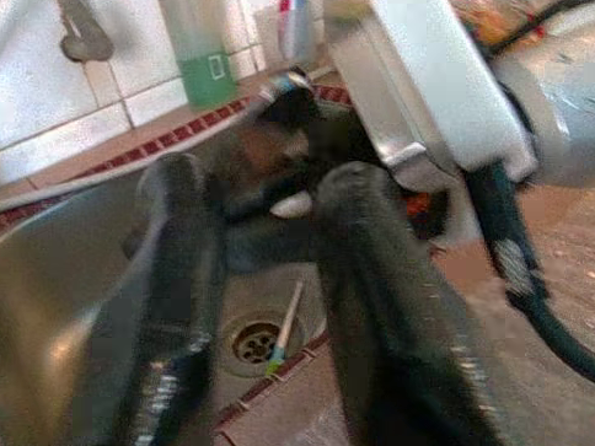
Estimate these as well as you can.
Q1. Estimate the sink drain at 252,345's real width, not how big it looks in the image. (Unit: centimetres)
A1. 3.5 centimetres.

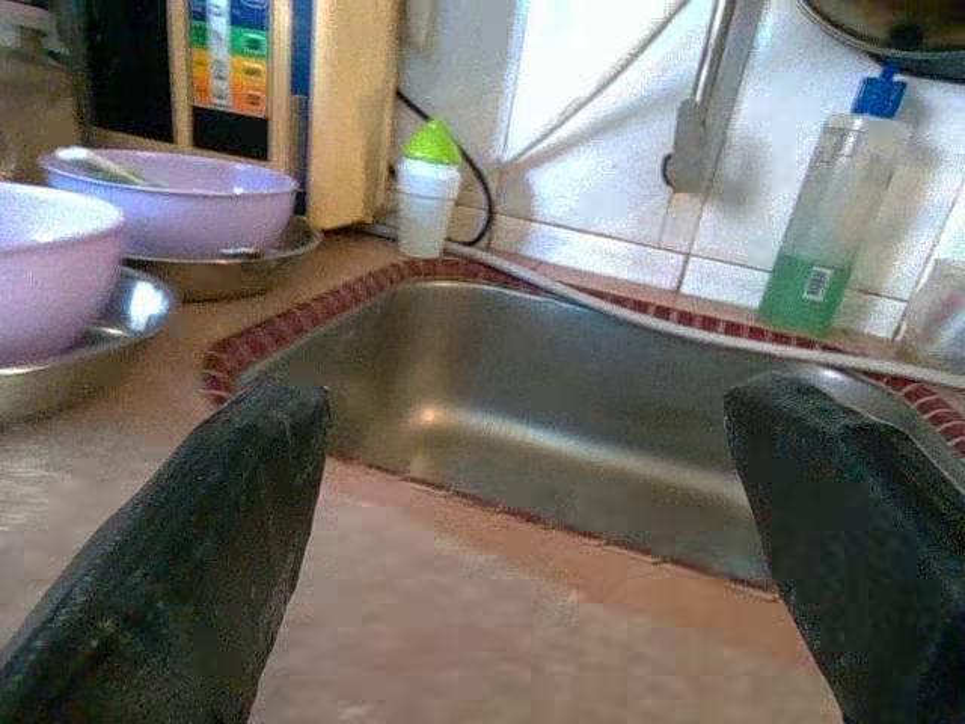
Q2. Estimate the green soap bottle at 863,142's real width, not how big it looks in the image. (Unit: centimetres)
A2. 5.7 centimetres.

